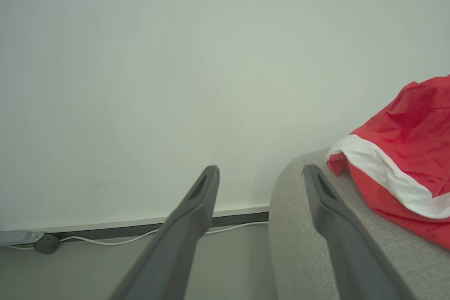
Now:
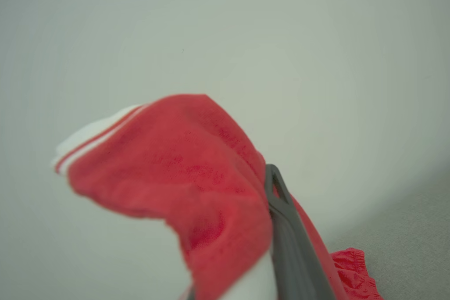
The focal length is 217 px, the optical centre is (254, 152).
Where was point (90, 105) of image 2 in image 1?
out of view
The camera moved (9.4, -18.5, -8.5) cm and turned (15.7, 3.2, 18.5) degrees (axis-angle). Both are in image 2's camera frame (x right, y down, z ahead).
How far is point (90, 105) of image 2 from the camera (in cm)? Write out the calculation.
Match in image 1: out of view, so can't triangulate
Depth by eye ≈ 40.4 cm
